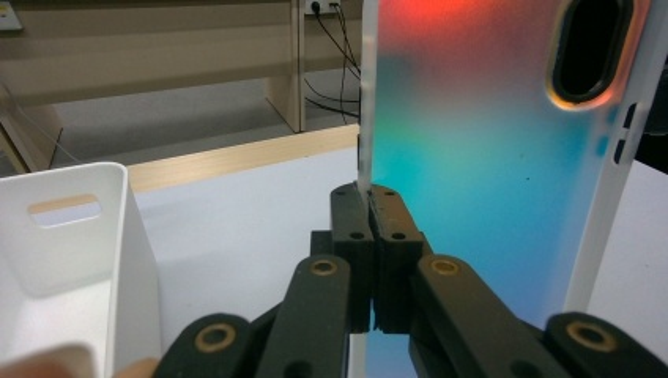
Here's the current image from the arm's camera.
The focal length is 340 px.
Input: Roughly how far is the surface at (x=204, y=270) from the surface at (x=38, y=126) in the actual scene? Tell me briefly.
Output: Around 173.3 cm, point to point.
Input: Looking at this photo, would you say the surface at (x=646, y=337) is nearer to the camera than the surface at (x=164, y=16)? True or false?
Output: true
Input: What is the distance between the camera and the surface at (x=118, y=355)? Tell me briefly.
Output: Roughly 13.1 cm from the viewpoint.
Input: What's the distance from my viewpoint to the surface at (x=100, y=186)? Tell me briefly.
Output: About 23.4 cm from the camera.
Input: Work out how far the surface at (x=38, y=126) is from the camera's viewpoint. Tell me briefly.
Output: 148.8 cm.
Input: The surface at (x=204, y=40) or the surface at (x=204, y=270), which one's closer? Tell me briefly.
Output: The surface at (x=204, y=270) is closer to the camera.
